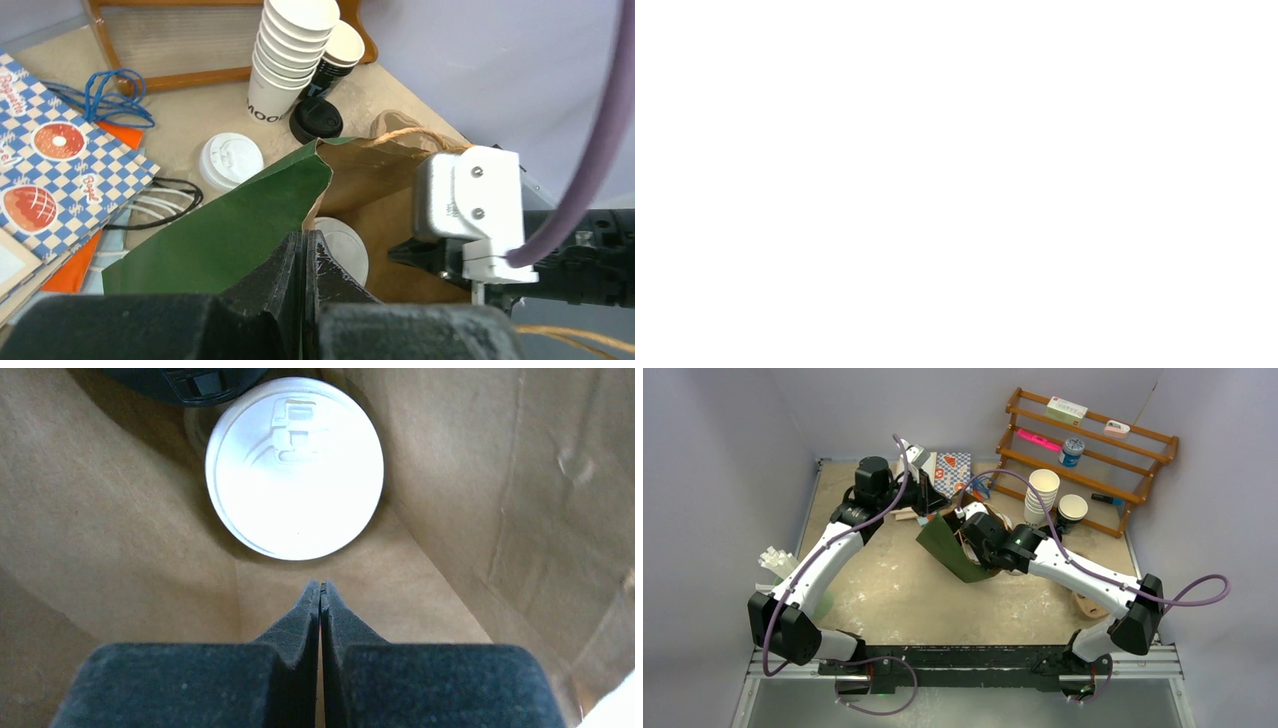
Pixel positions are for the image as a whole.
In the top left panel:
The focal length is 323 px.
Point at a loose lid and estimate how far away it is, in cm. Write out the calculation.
Pixel: (231, 160)
Endpoints: (202, 176), (254, 142)
Span in pixels = √((254 - 202)² + (176 - 142)²) = 62 px
Physical span ≈ 8.8 cm
Depth = focal length · physical span / span in pixels = 323 · 8.8 / 62 = 45.8 cm
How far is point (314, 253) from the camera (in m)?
0.109
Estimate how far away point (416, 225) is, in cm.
15.8
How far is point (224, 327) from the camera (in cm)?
3.8
